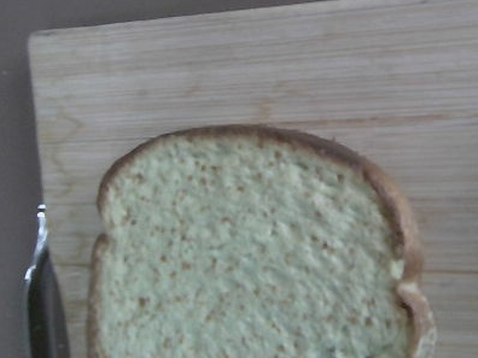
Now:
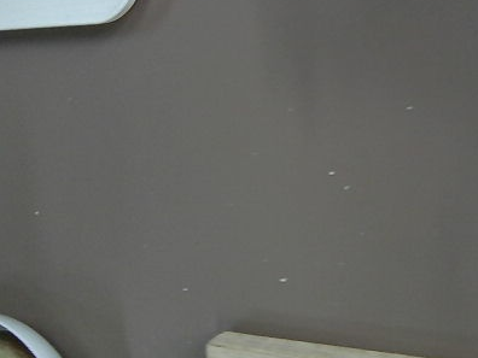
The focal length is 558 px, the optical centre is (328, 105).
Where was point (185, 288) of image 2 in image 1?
out of view
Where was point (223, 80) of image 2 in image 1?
out of view
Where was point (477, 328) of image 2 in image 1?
out of view
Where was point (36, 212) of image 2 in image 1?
out of view
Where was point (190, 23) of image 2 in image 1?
out of view
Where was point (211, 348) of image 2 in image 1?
[34, 42]
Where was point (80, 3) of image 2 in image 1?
out of view
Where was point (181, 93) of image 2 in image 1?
out of view
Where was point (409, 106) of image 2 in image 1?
out of view
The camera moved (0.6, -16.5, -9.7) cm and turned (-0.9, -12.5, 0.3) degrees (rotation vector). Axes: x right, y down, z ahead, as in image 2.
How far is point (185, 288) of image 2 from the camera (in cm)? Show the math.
In image 1: out of view, so can't triangulate
Estimated depth ≈ 34.8 cm
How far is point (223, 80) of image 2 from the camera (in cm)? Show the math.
In image 1: out of view, so can't triangulate
Estimated depth ≈ 32.6 cm
